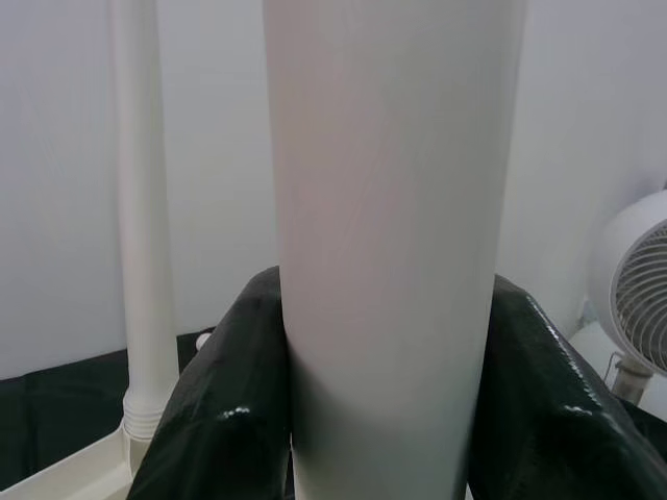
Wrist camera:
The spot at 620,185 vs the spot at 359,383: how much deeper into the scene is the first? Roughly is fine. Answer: Roughly 0.79 m
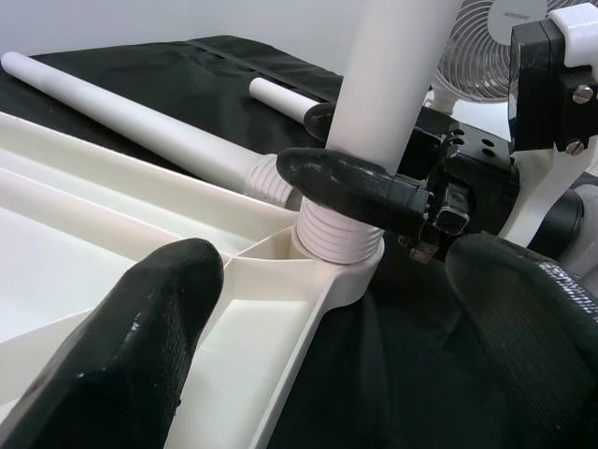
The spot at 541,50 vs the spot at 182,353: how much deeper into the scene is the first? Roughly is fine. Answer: Roughly 0.05 m
